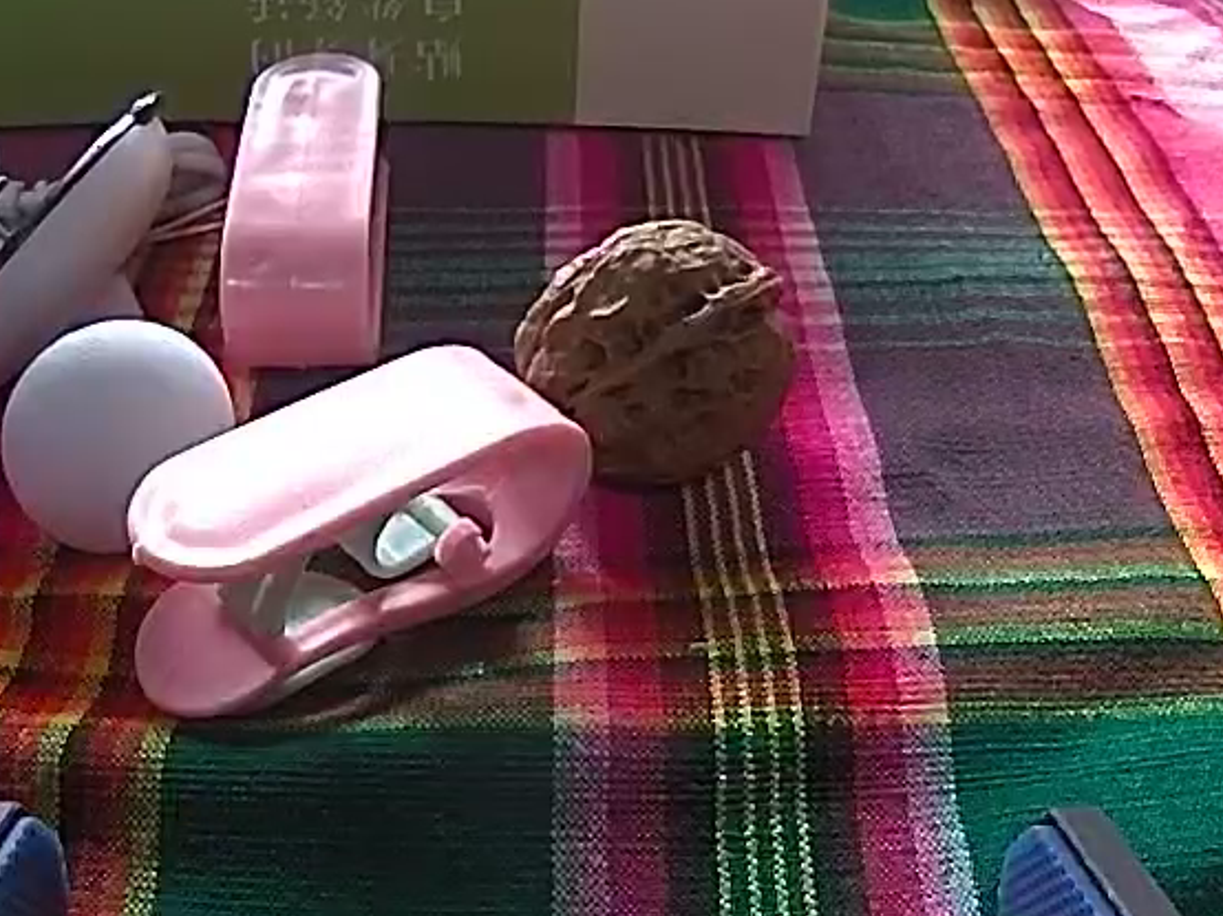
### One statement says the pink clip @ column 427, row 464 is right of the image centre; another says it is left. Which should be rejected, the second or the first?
The first.

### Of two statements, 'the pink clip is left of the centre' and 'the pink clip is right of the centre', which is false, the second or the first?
The second.

